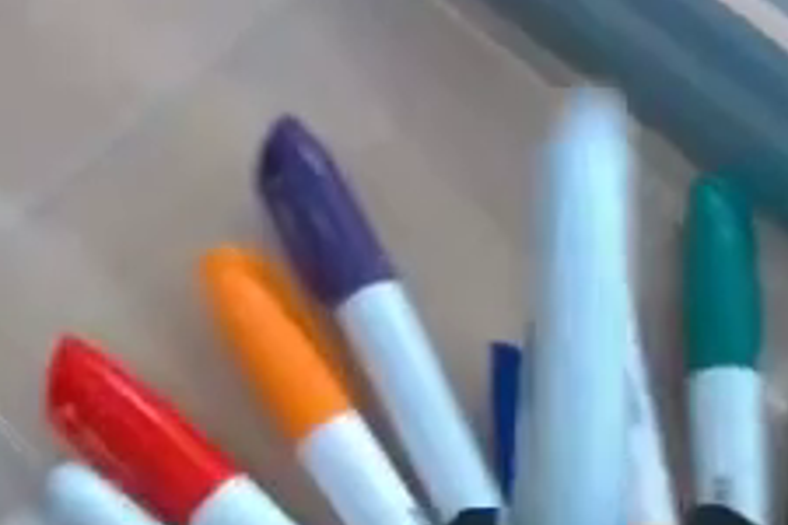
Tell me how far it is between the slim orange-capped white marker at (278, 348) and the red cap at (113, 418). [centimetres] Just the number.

3.0

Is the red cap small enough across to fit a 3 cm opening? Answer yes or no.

yes

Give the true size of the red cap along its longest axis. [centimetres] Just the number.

3.6

